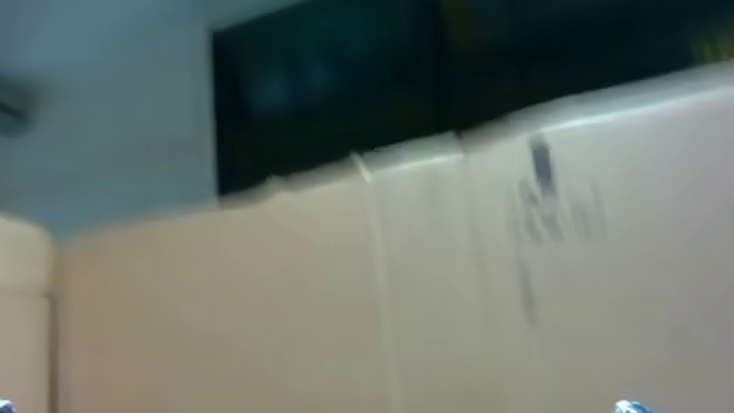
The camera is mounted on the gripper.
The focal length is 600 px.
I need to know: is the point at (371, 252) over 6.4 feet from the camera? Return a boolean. false
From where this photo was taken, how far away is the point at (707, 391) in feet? That's 2.2 feet.
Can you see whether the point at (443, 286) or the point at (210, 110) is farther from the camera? Looks like the point at (210, 110).
